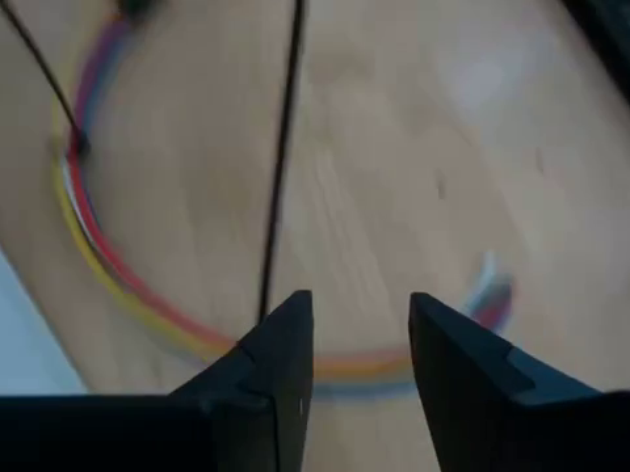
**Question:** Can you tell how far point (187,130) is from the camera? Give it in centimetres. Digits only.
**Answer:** 23.4

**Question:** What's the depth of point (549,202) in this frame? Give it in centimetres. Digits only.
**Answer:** 25.6

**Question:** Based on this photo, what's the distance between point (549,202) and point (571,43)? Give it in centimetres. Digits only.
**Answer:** 14.6

